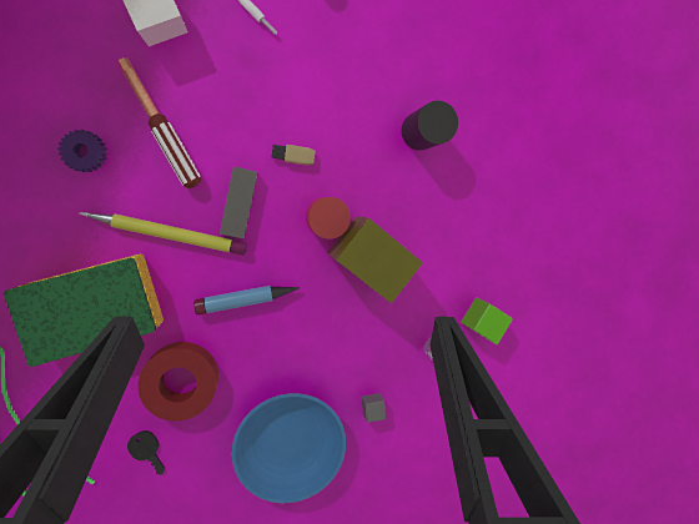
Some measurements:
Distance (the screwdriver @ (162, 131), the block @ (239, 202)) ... 8.7 centimeters
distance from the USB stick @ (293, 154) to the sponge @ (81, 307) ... 21.9 centimeters
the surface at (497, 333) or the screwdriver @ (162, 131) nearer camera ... the screwdriver @ (162, 131)
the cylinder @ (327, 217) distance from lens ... 38.4 centimeters
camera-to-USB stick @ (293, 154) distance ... 39.0 centimeters
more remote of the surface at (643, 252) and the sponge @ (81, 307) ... the surface at (643, 252)
